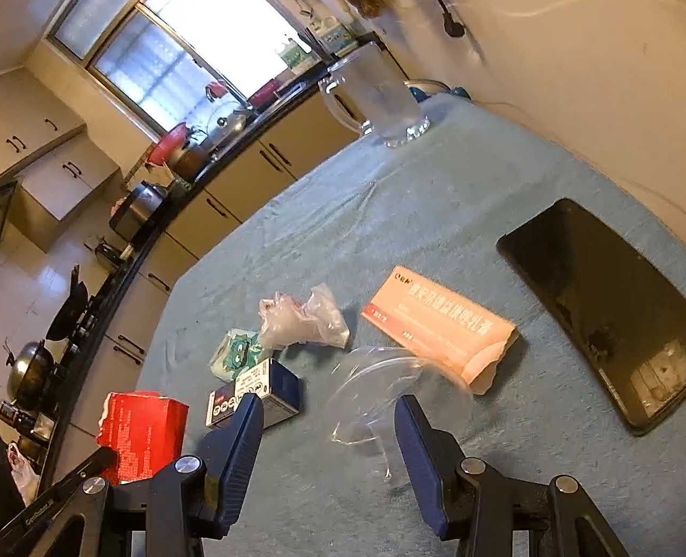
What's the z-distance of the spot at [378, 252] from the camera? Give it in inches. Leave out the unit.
12.3
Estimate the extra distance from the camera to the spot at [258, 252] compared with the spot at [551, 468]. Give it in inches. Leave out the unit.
15.1
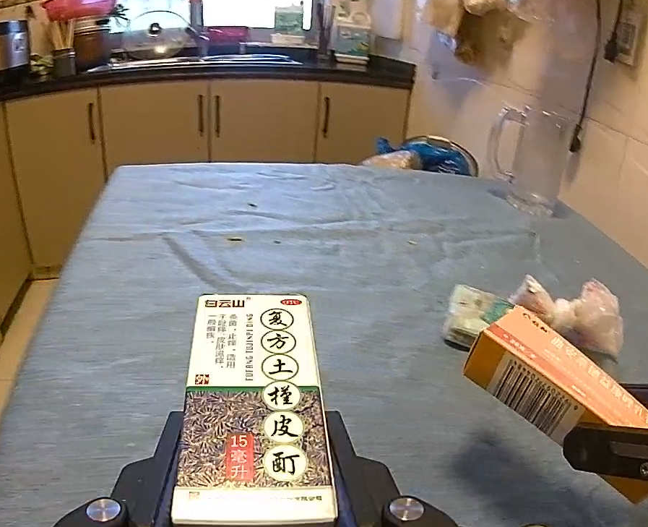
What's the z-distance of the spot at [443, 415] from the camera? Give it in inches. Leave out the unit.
9.6
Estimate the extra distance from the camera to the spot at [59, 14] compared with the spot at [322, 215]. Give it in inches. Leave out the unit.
33.6
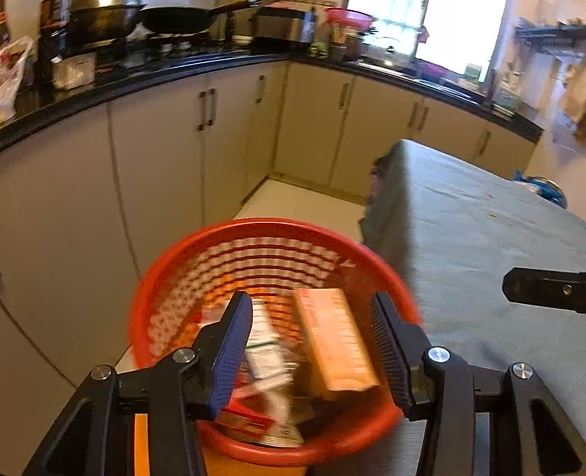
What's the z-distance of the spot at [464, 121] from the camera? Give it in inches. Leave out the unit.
48.3
